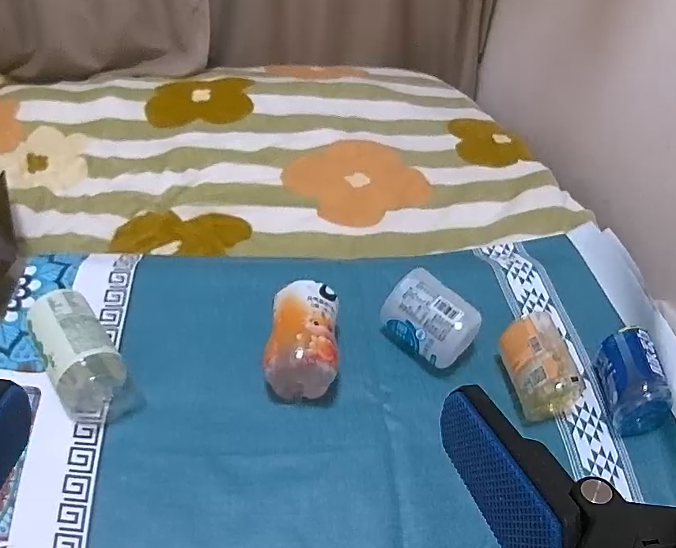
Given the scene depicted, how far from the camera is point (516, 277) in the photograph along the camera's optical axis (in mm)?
540

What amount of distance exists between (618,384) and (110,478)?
44.4 cm

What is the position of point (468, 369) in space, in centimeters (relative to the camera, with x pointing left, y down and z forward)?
(-12.5, 8.9, 44.3)

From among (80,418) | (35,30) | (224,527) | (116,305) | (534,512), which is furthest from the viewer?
(35,30)

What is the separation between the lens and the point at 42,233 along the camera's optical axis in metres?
0.759

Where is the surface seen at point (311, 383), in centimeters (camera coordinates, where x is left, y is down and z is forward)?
(1.9, 8.6, 37.8)

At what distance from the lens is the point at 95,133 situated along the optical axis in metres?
0.989

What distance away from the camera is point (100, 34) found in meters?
1.180

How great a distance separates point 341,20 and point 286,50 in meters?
0.207

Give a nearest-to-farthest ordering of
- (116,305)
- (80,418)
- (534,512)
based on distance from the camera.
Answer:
(534,512) → (80,418) → (116,305)

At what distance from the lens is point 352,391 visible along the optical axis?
16.20 inches

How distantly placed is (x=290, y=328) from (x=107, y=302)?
0.643 ft

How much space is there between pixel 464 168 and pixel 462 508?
32.53 inches

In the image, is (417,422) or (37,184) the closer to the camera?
(417,422)

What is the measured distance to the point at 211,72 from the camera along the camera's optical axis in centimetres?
124.7

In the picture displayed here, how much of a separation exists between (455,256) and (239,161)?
56.8cm

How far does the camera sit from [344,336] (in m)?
0.452

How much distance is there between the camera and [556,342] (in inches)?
15.71

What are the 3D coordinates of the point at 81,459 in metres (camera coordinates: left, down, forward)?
(0.193, 0.149, 0.323)

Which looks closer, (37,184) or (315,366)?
(315,366)

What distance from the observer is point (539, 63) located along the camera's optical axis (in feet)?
4.014

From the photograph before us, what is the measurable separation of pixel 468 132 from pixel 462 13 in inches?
23.37

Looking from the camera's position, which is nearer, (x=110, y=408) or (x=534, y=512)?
(x=534, y=512)
